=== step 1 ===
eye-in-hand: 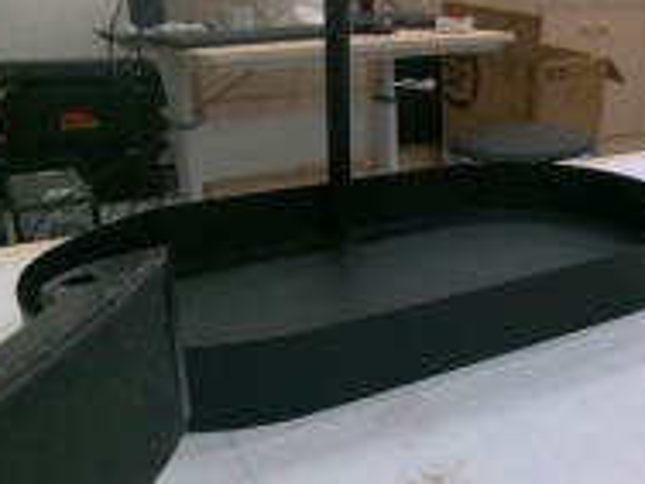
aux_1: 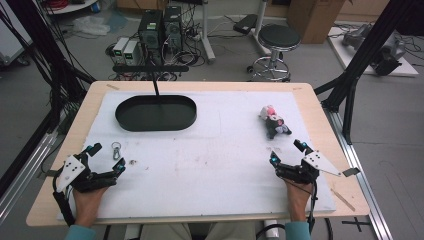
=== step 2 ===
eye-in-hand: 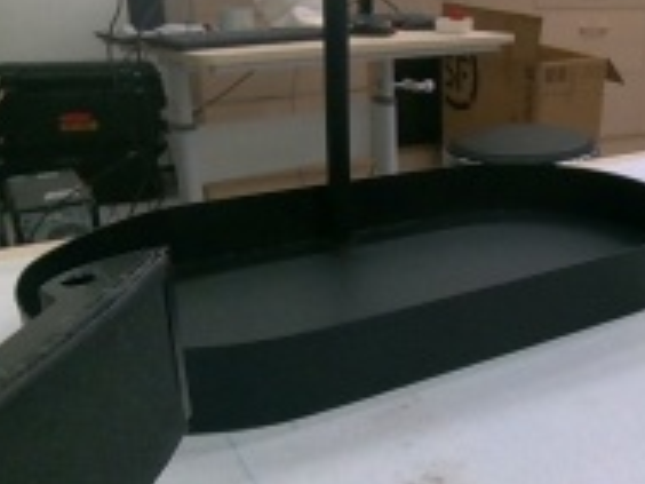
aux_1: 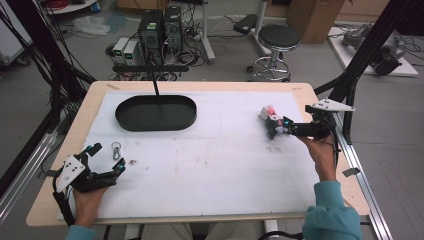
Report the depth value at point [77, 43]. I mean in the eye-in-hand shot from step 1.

290 cm.

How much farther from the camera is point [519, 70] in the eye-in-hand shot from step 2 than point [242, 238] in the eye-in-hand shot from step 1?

191 cm.

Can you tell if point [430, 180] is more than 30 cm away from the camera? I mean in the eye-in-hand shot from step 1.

Yes.

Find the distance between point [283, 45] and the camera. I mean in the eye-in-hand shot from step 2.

154 cm.

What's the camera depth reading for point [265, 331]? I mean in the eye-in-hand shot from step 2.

31 cm.

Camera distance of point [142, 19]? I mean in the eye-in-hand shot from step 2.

177 cm.

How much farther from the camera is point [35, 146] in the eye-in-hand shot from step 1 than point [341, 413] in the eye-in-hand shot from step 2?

247 cm.

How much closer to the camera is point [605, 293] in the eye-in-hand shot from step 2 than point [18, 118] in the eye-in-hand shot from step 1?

239 cm.

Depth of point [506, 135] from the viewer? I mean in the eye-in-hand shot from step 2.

153 cm.

